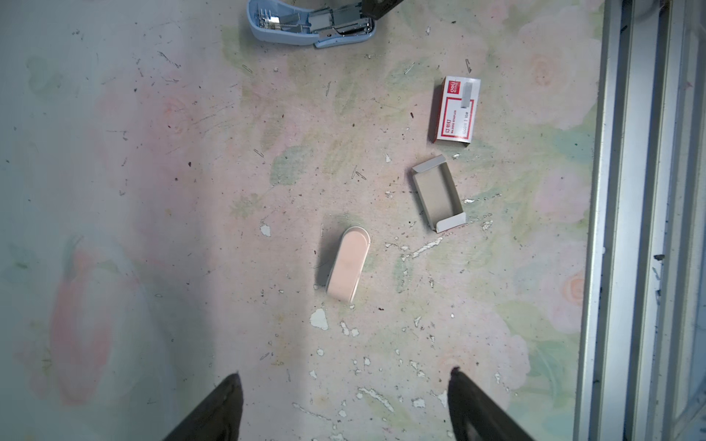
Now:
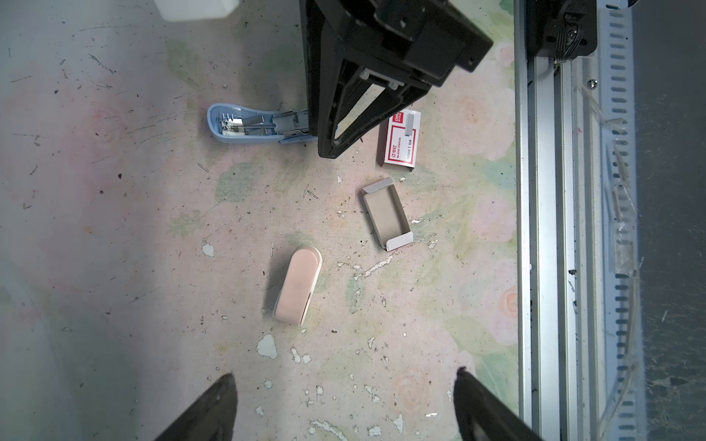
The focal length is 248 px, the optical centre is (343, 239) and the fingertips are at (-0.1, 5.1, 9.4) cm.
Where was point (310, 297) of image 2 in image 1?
[359, 276]
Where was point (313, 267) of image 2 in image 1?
[363, 248]
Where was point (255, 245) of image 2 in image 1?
[306, 226]
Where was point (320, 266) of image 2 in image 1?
[368, 247]
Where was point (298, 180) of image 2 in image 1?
[346, 161]
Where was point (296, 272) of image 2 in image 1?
[347, 253]
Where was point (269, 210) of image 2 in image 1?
[319, 192]
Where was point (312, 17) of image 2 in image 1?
out of view
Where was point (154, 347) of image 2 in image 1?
[225, 313]
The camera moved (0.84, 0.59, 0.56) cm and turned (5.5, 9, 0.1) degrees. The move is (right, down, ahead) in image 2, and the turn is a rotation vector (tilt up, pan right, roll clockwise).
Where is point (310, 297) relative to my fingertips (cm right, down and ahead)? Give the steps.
In image 1: (359, 276)
Lens distortion: small
Without the rotation = (359, 276) rotated by (-5.5, -9, -0.1) degrees = (320, 301)
Disparity in x = 320 - 310 = 10 px
Pixels from centre = 320 - 343 = -23 px
Depth = (focal length · move right - pixels from centre · move ahead) / disparity = (248 · 0.84 - (-23) · 0.56) / 10 = (208.32 - (-12.88)) / 10 = 221.2 / 10 = 22.1 cm
Right of the camera ≈ -2.9 cm
Down from the camera ≈ 4.8 cm
From the fingertips = (right, down, depth) - fingertips = (-2.9, 4.8, 22.1) - (-0.1, 5.1, 9.4) = (-2.8, -0.3, 12.7) cm
Is that point where the fingertips would close? no
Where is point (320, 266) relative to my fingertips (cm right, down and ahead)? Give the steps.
In image 1: (368, 247)
Lens distortion: small
Without the rotation = (368, 247) rotated by (-5.5, -9, -0.1) degrees = (329, 271)
Disparity in x = 329 - 320 = 9 px, too small to triangulate
Depth by eye ≈ 22.5 cm
Right of the camera ≈ -2.1 cm
Down from the camera ≈ 2.3 cm
From the fingertips = (right, down, depth) - fingertips = (-2.1, 2.3, 22.5) - (-0.1, 5.1, 9.4) = (-2.0, -2.8, 13.1) cm
Is that point where the fingertips would close? no
